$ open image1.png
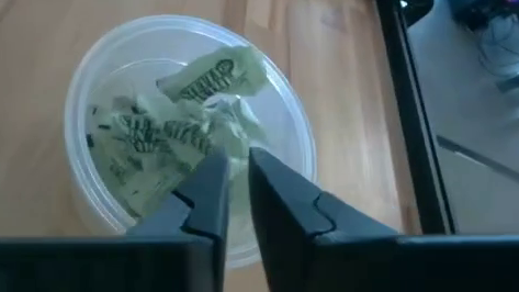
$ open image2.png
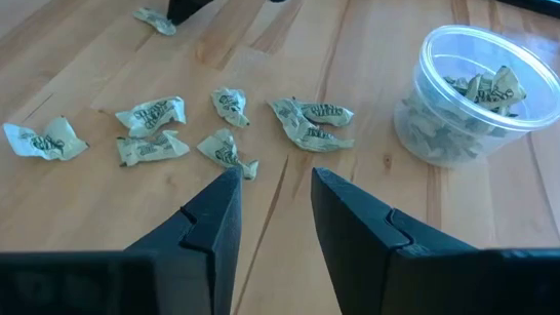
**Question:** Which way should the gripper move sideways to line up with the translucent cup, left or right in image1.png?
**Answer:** left

